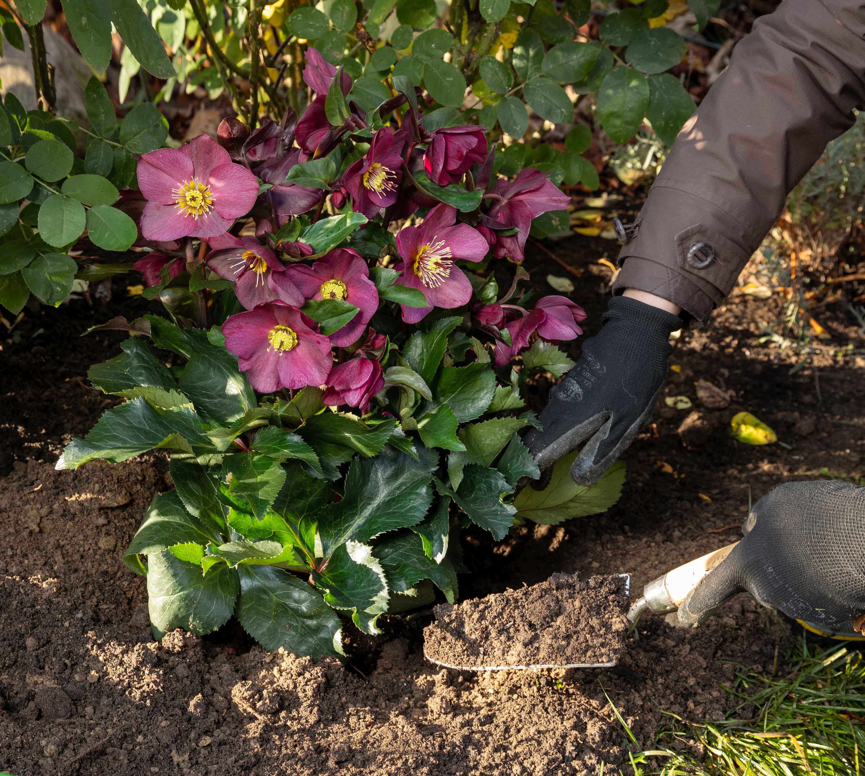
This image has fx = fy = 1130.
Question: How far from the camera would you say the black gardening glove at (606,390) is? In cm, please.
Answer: around 87.2 cm

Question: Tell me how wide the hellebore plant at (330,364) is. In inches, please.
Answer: around 14.4 in

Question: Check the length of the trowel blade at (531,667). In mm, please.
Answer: around 155 mm

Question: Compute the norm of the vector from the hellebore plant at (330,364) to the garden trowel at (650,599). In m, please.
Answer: around 0.312 m

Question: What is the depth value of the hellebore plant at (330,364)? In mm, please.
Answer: around 731 mm

